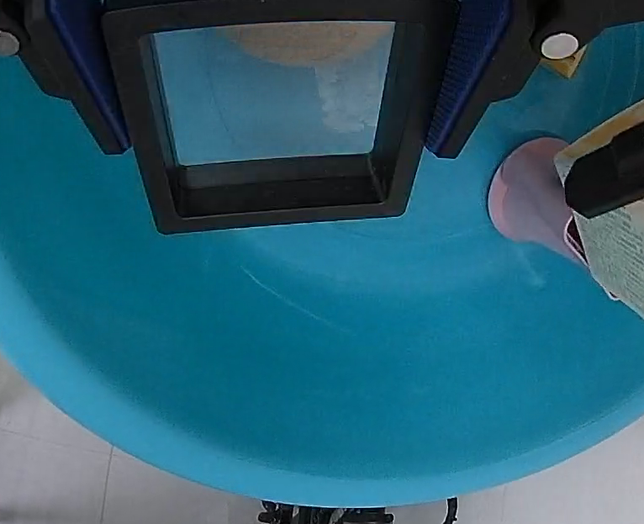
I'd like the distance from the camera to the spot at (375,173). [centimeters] 13.5 centimeters.
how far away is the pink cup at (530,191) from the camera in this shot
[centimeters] 21.8 centimeters.
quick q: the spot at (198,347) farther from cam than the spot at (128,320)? Yep.
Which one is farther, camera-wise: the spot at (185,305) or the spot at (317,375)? The spot at (317,375).
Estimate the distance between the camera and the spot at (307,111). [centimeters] 12.3 centimeters.
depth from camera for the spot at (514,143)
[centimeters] 23.3 centimeters.
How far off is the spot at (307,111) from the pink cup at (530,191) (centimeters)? 13.5 centimeters.
